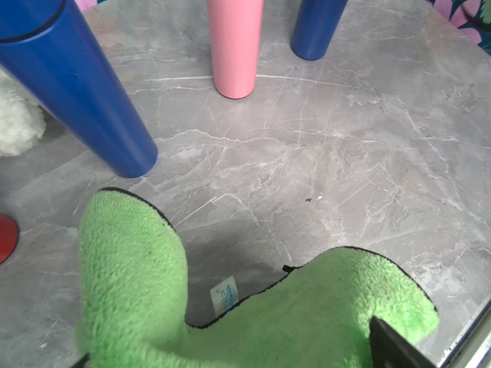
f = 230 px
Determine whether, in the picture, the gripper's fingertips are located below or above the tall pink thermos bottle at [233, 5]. The gripper's fingertips appear below the tall pink thermos bottle at [233, 5] in the picture.
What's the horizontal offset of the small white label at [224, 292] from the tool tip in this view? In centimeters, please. Just about 4.1 centimeters to the left.
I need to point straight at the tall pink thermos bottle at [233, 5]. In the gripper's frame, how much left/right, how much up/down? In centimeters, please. It's 2.6 centimeters to the left and 14.7 centimeters up in the gripper's frame.
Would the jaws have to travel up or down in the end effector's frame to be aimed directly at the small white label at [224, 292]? In the gripper's frame, the vertical direction toward the small white label at [224, 292] is down.
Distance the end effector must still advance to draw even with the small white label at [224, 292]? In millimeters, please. Approx. 140 millimeters.
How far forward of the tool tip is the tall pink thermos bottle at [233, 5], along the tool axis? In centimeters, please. 24.2 centimeters forward.
